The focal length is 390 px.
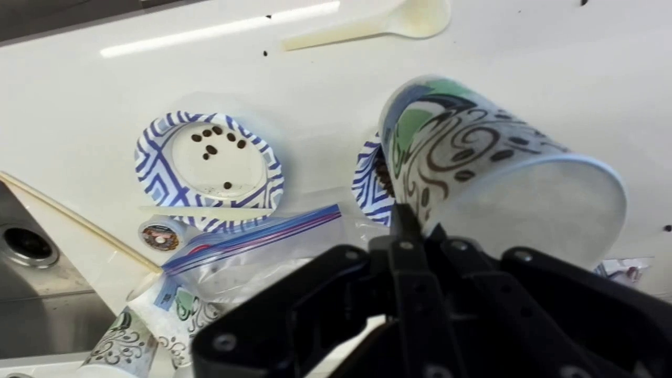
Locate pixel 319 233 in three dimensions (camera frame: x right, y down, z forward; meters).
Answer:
(-0.022, 0.049, 0.438)

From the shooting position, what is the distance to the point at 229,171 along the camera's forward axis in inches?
17.01

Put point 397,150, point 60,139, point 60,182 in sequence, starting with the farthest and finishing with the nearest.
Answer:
point 60,182 → point 60,139 → point 397,150

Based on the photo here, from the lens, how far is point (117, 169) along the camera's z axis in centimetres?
43.7

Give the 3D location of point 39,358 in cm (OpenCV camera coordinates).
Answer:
(-56.0, 31.5, 72.1)

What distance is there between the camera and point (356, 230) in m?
0.46

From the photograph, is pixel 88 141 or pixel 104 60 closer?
pixel 104 60

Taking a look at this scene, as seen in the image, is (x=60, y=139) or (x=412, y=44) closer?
(x=412, y=44)

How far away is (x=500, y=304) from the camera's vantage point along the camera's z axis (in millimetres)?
91

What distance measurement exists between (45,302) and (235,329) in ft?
3.36

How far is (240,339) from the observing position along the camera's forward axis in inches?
3.38

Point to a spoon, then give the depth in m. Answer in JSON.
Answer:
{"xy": [367, 29], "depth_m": 0.339}

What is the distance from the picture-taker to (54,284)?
2.740 ft

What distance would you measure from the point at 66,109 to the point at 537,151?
17.42 inches

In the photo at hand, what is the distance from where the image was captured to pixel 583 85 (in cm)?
36.1

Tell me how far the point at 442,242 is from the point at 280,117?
0.29 metres

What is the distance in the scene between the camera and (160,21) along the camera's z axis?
34.3 cm

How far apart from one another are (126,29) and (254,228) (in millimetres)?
226
